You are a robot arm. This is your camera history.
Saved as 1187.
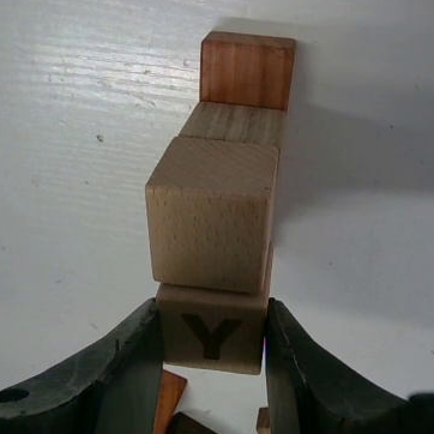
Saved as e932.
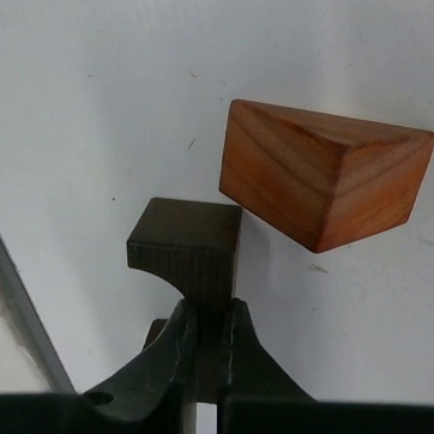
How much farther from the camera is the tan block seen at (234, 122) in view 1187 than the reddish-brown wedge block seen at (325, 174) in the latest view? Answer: 2.9 cm
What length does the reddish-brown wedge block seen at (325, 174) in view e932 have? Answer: 5.9 cm
